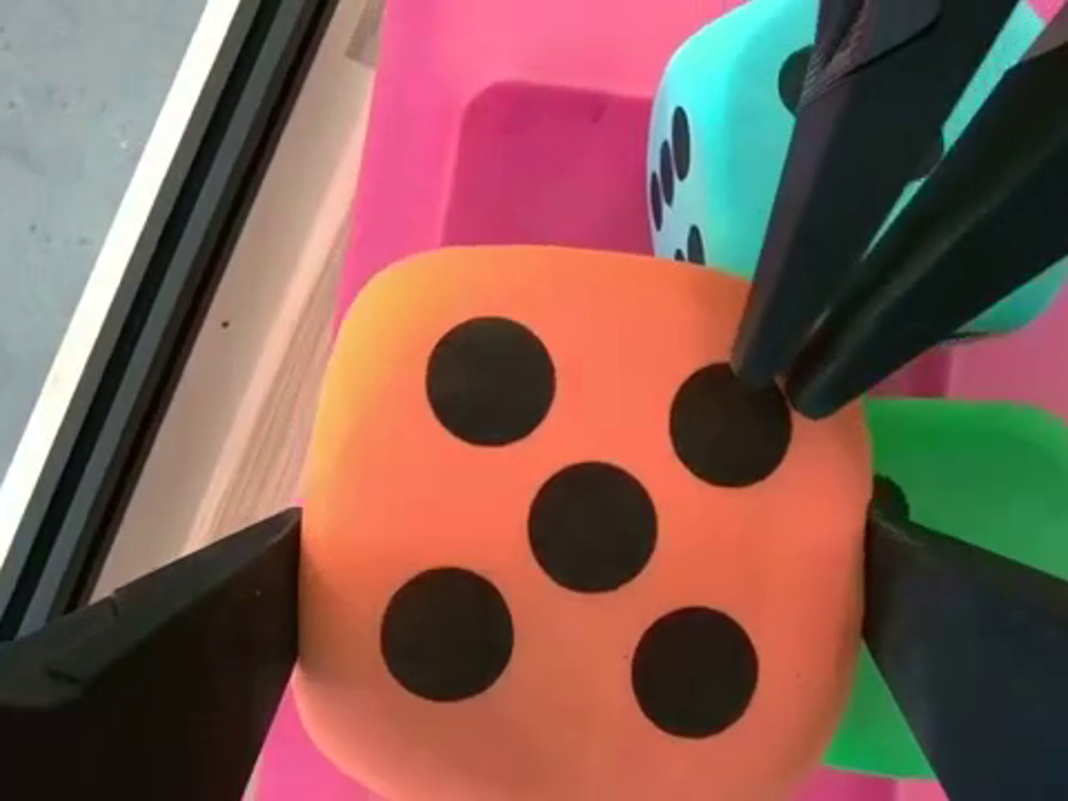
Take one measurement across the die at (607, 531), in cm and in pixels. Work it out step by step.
Actual size ≈ 7.5 cm
Edges: (305, 512), (860, 548)
Apparent size = sqrt((860 - 305)^2 + (548 - 512)^2) = 556 px
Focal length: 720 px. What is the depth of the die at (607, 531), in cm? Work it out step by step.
Depth = focal length * actual size / apparent size = 720 * 7.5 / 556 = 9.7 cm
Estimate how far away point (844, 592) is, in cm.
9.7
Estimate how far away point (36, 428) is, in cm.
23.5
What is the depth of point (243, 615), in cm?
8.3
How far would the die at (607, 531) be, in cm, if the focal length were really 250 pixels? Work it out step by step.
Depth = focal length * actual size / apparent size = 250 * 7.5 / 556 = 3.4 cm
